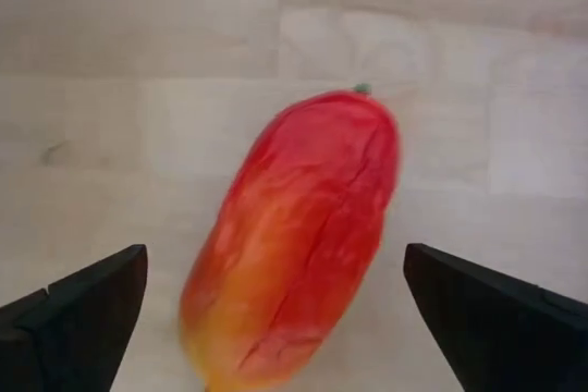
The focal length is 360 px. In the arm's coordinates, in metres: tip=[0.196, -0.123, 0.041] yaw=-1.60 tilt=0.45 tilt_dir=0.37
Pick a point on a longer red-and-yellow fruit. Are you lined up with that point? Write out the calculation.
Longer red-and-yellow fruit: at (289, 250)
Where the gripper would land: (276, 258)
Offset right in the image ~ 0.004 m
Offset up in the image ~ 0.002 m
Image right, in the arm's axes = (cos(yaw), sin(yaw)) = (cos(-1.60), sin(-1.60)) = (-0.029, -1.000)
Image up, in the arm's axes = (-sin(yaw), cos(yaw)) = (1.000, -0.029)
Move = offset right * image right + offset up * image up = 0.004 * (-0.029, -1.000) + 0.002 * (1.000, -0.029) = (0.002, -0.004) m
Target = tip + move = (0.196, -0.123) + (0.002, -0.004) = (0.198, -0.127) m
Length of the move = sqrt(0.002**2 + (-0.004)**2) = 0.004 m
Lined up (within 0.02 m)? 0.004 < 0.02, so yes
